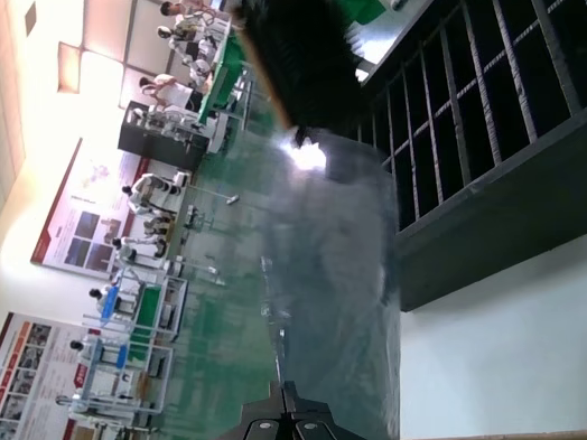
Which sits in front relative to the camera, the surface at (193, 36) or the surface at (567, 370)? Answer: The surface at (567, 370).
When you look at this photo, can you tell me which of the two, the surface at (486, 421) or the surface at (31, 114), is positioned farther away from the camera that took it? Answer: The surface at (31, 114).
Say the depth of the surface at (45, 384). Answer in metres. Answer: 6.70m.
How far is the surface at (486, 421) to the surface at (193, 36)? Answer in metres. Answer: 6.25m.
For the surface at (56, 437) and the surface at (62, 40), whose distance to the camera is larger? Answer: The surface at (62, 40).
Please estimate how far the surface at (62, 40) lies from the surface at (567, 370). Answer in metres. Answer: 9.64m.
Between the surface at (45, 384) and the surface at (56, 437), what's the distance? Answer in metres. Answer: 0.83m.
